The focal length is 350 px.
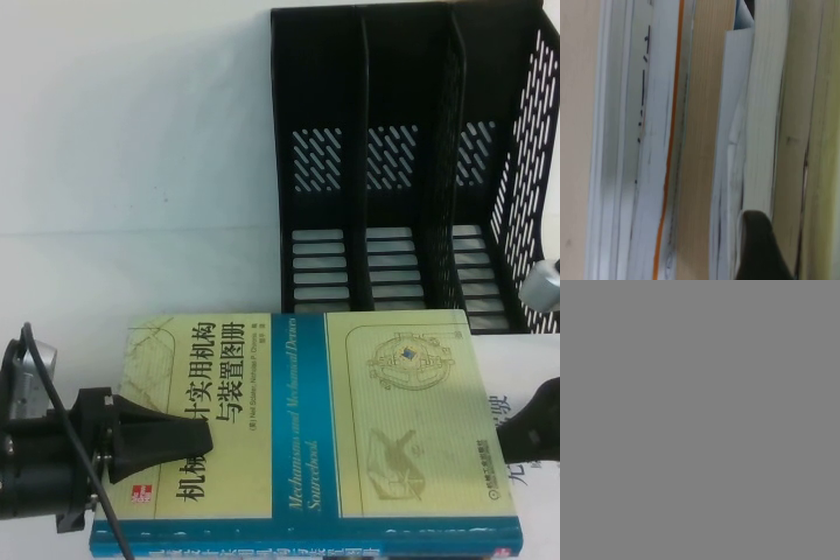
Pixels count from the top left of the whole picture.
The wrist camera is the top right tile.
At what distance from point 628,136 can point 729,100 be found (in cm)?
5.2

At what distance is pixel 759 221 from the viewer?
10.0 cm

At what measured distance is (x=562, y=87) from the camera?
0.179m

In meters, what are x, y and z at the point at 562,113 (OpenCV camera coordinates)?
(-0.070, -0.014, 0.179)

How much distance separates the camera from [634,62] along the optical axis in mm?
169

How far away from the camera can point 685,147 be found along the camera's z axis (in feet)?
0.635

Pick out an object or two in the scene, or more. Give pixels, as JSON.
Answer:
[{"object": "yellow cover", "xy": [837, 146]}]

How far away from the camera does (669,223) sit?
186mm

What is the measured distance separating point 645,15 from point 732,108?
0.204ft

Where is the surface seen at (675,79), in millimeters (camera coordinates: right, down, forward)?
(-12, -31, 180)

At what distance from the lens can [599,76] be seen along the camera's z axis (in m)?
0.157

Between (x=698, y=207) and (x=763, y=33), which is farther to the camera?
(x=698, y=207)

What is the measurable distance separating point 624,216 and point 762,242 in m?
0.099

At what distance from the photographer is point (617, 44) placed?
0.160 metres

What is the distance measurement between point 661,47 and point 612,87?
0.117 feet

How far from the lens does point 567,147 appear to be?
0.176 m
